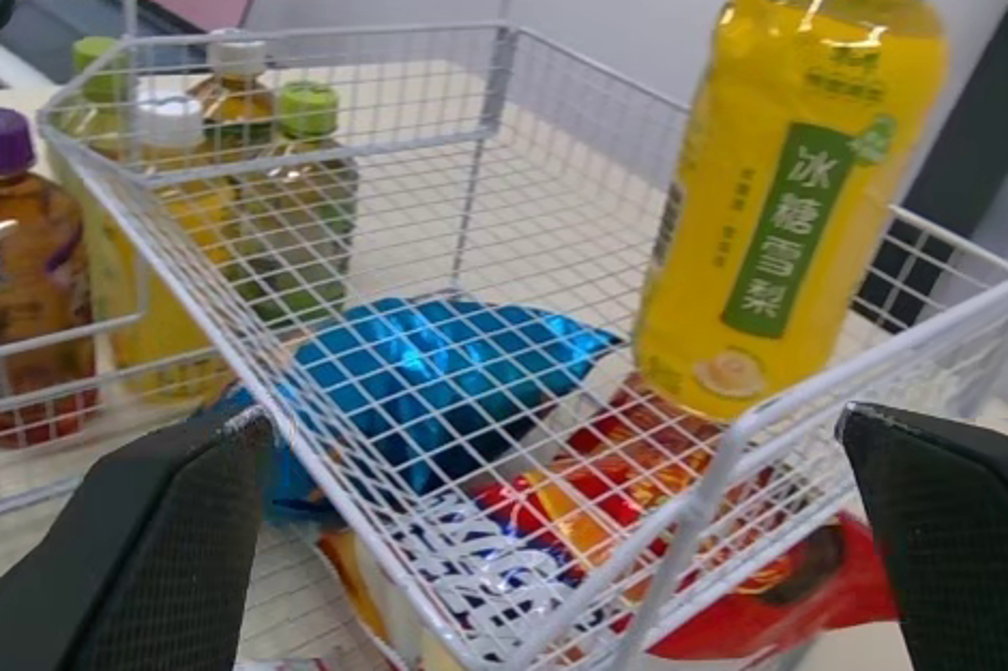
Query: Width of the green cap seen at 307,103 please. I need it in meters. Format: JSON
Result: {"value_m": 0.028}
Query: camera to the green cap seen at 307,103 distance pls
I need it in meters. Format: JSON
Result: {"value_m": 0.391}
